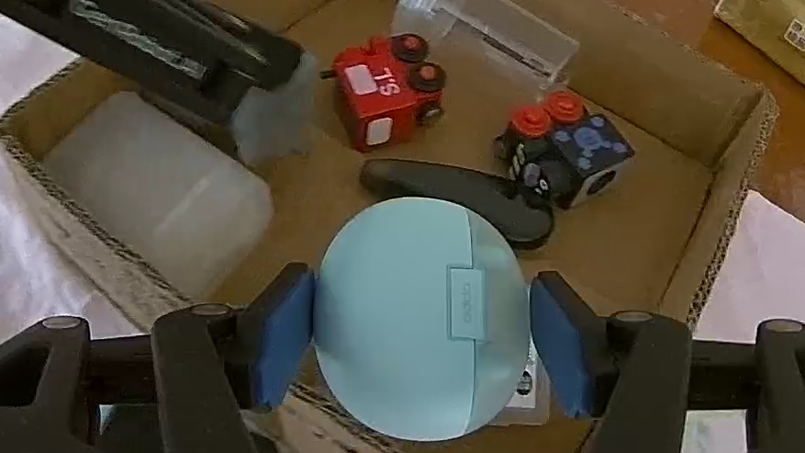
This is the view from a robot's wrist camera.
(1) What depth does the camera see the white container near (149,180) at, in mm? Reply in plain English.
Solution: The distance from the camera to the white container near (149,180) is 249 mm.
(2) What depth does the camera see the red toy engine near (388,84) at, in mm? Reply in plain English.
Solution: The distance from the camera to the red toy engine near (388,84) is 317 mm.
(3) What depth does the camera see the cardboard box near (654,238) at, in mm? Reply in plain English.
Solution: The distance from the camera to the cardboard box near (654,238) is 318 mm.
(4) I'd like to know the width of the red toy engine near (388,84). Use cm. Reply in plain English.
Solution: The red toy engine near (388,84) is roughly 5.3 cm across.
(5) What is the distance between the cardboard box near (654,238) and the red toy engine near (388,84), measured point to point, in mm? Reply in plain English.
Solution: distance from the cardboard box near (654,238) to the red toy engine near (388,84) is roughly 148 mm
